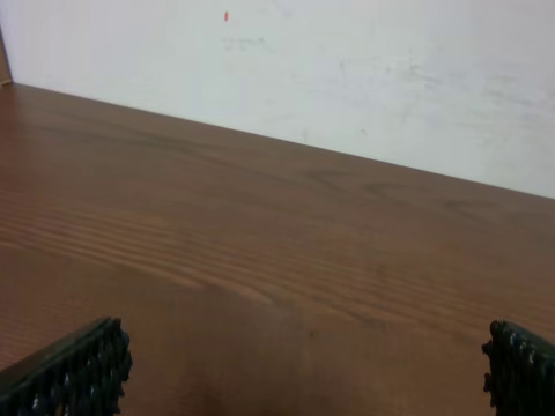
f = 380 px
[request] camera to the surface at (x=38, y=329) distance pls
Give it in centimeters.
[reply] ~27.8 centimeters
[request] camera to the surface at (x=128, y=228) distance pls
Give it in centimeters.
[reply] ~38.3 centimeters
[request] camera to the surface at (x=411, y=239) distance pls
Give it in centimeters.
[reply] ~42.7 centimeters
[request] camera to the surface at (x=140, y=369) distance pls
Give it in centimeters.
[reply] ~26.1 centimeters
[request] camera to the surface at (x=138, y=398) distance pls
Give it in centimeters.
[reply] ~24.4 centimeters
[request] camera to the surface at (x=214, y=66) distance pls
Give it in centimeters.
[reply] ~58.5 centimeters
